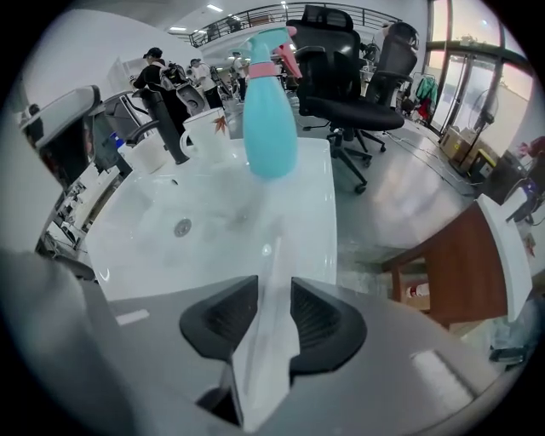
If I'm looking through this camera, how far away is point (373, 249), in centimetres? 61.1 cm
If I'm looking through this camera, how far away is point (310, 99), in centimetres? 50.2 cm
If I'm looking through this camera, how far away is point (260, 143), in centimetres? 15.6 cm
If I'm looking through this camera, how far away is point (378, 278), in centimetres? 67.6 cm
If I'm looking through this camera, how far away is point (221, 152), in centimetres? 21.9 cm
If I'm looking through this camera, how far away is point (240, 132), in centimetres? 158.3 cm
